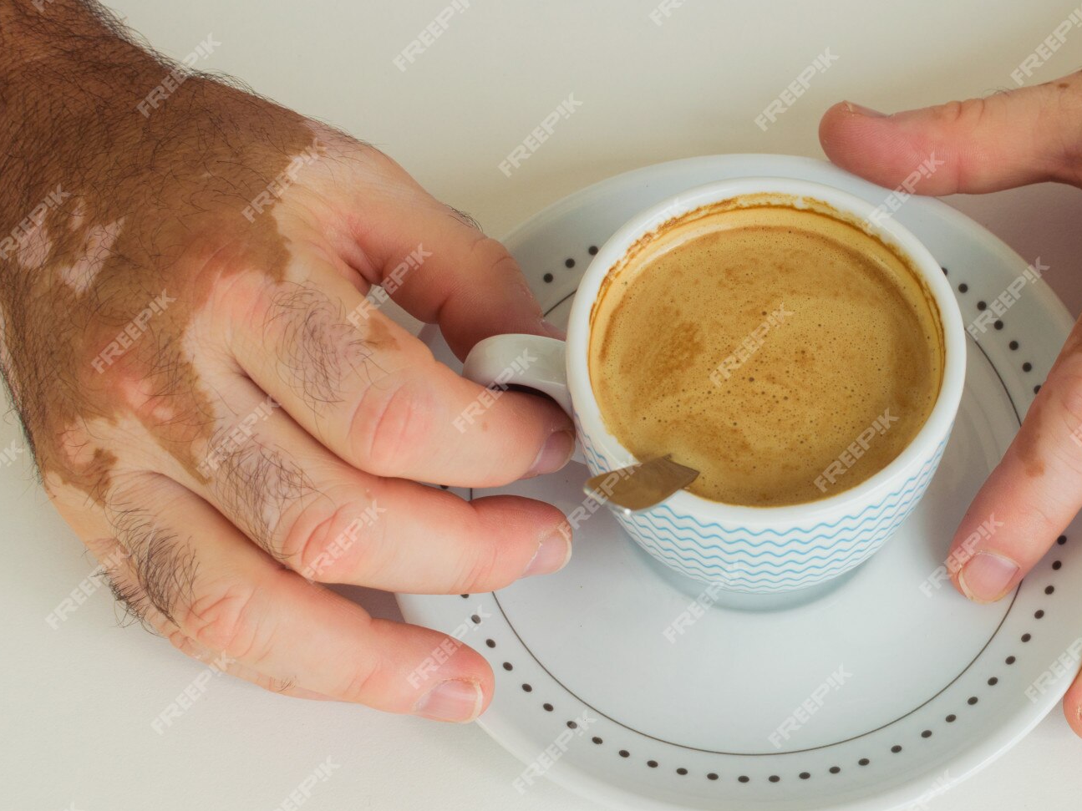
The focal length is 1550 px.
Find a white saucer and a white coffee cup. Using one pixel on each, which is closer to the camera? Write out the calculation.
White saucer: at (820, 657), depth: about 35.4 cm
White coffee cup: at (728, 525), depth: about 30.8 cm
Depths: 30.8 < 35.4
Closer to the camera: white coffee cup
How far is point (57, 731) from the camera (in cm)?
36.4
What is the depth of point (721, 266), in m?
0.348
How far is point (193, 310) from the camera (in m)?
0.333
